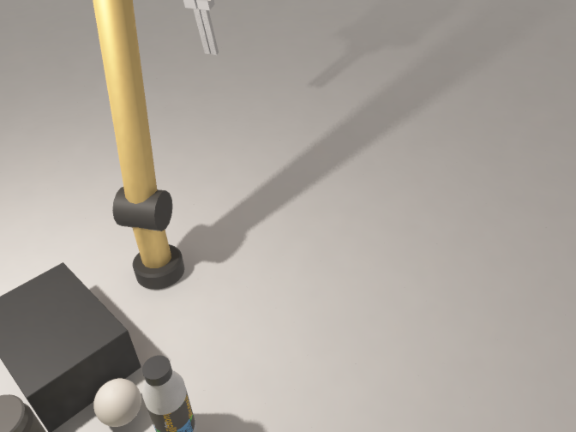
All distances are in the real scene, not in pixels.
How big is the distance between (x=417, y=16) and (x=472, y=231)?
4.051 ft

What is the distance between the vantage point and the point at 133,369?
0.68 meters

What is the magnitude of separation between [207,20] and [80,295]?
1.705 feet

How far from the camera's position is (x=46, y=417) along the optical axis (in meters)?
0.60

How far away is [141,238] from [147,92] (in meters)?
0.77

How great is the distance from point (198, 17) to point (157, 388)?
64.6 cm

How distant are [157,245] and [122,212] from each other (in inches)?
3.16

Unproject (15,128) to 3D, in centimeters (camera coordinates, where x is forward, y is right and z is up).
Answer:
(125.4, -69.4, 22.4)

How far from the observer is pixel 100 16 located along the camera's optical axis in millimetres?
596

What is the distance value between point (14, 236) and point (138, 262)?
0.29 metres

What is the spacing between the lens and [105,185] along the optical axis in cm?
104.2

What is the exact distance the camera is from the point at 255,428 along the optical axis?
618 millimetres

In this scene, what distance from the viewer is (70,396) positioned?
61.6cm

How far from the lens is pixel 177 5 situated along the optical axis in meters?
2.05

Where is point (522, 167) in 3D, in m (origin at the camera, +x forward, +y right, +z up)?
(1.050, 0.497, 0.103)

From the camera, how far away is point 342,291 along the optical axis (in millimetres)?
791

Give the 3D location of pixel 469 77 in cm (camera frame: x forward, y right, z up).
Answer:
(141.2, 51.7, 39.5)

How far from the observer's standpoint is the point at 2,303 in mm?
682
